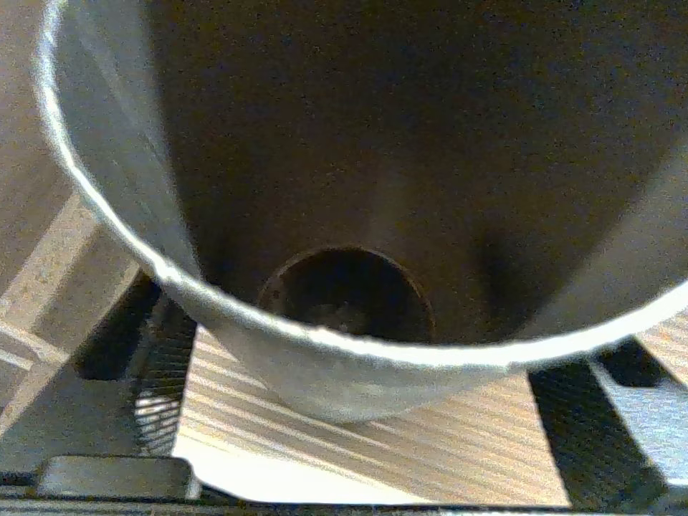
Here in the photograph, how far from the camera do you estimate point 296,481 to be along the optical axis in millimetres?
136

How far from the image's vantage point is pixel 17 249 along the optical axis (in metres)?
0.174

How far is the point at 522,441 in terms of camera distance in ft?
0.492

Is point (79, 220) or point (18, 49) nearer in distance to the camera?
point (18, 49)

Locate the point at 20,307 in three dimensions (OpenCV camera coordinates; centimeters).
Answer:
(-12.6, 1.9, 17.5)

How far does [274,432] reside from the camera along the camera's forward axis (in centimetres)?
14.1

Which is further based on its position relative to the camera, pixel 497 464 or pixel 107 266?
pixel 107 266

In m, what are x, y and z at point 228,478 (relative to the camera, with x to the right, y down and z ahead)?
(-0.034, 0.065, 0.134)

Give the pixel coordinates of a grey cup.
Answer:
(400, 180)

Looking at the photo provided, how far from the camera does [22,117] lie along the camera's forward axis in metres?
0.160

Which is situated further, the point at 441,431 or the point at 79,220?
the point at 79,220

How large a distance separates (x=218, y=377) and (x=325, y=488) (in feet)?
0.152

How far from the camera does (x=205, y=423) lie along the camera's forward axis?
0.459ft

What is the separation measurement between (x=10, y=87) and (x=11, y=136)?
0.054 feet

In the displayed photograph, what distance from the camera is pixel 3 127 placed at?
15.3cm

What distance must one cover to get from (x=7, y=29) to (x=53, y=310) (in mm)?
103

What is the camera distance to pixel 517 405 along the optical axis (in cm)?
15.5

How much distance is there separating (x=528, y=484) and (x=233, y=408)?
3.65 inches
